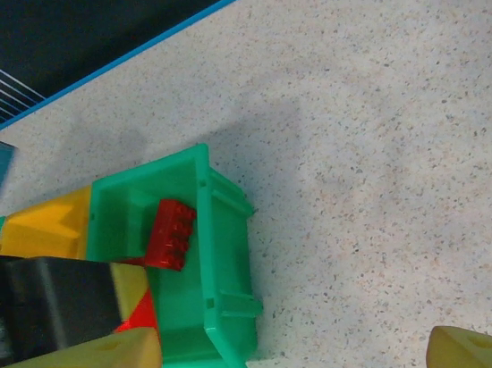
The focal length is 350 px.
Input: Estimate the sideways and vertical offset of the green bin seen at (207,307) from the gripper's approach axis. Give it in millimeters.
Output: Left: 54 mm, down: 85 mm
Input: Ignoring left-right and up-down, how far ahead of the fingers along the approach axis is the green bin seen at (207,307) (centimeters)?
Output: About 11.2 cm
